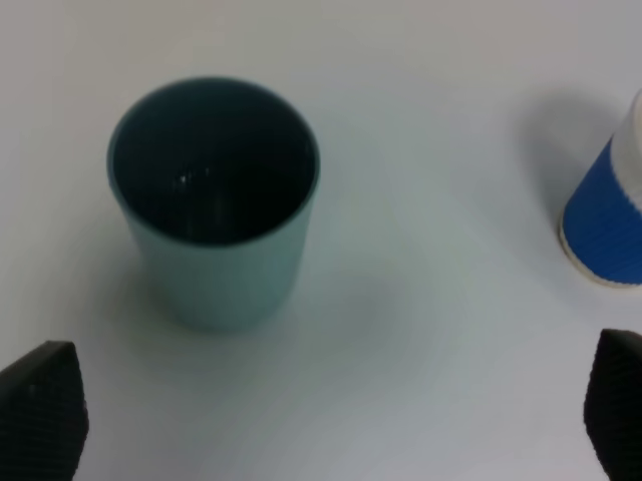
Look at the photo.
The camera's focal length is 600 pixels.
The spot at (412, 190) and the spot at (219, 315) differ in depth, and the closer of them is the spot at (219, 315).
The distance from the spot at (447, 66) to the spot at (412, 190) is 9.8 cm.
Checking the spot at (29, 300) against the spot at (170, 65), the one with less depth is the spot at (29, 300).
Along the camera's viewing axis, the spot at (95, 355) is 25.8 cm out.
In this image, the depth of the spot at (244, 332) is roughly 27.0 cm.
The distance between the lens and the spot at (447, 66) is 36.8 cm.
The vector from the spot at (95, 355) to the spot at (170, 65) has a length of 16.9 cm.
